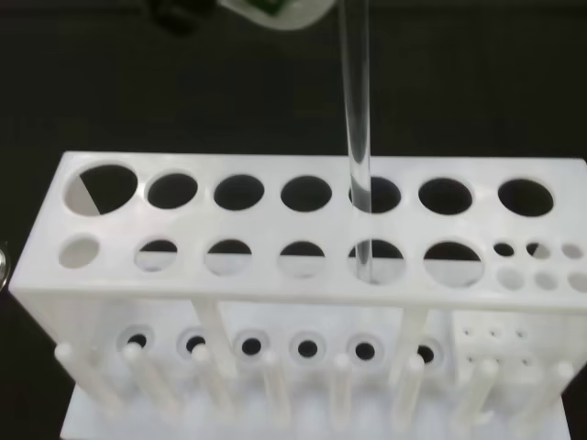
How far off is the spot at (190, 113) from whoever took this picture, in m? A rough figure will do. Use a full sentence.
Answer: Relative to the camera, the spot at (190, 113) sits at a depth of 0.39 meters.
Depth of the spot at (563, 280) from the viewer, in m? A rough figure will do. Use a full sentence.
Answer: From the lens, the spot at (563, 280) is about 0.20 meters away.
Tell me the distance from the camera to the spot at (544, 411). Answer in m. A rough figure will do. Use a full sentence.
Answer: Seen from the camera, the spot at (544, 411) lies at a depth of 0.23 meters.
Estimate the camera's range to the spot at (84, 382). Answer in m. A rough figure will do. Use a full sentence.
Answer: The spot at (84, 382) appears at a camera distance of 0.23 meters.
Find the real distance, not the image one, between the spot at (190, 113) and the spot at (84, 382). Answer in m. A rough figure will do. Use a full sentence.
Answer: The spot at (84, 382) lies at a distance from the spot at (190, 113) of about 0.21 meters.
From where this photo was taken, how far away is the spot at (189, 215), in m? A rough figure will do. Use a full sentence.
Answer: The distance between the lens and the spot at (189, 215) is 0.23 meters.
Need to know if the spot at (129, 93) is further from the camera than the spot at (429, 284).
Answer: yep
